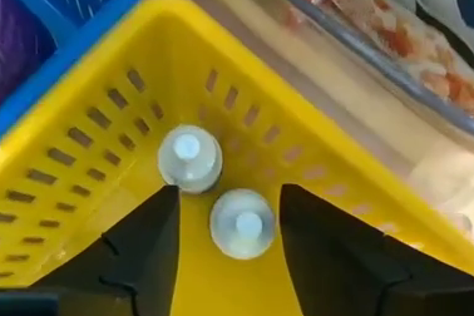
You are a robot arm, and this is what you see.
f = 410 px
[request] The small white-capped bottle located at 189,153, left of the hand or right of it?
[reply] left
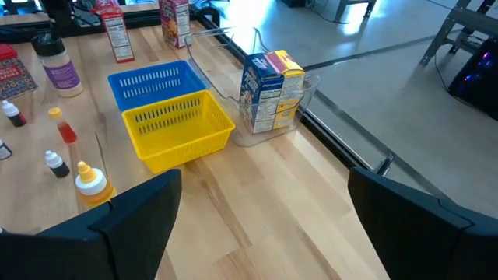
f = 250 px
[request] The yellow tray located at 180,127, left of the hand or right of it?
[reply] left
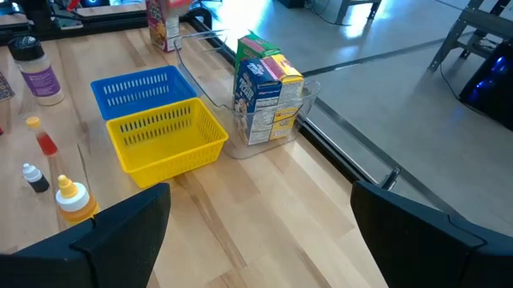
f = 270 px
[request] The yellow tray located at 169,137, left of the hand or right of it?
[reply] left
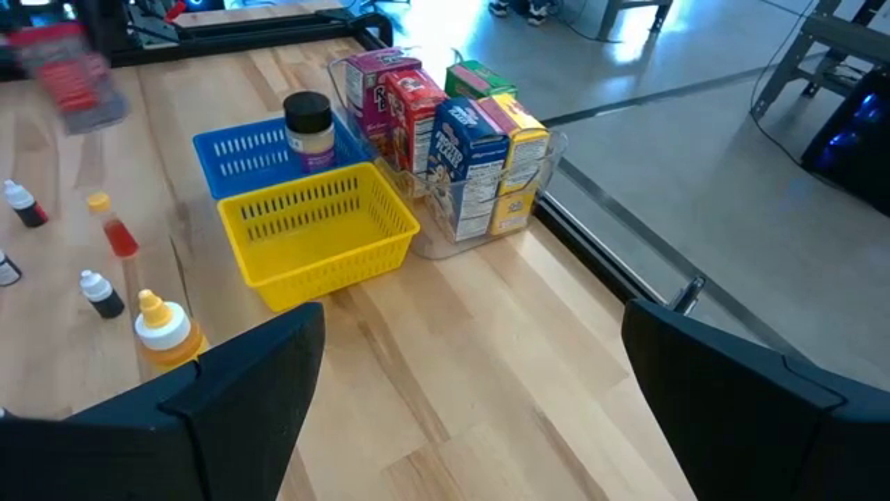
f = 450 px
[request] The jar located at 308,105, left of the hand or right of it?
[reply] left
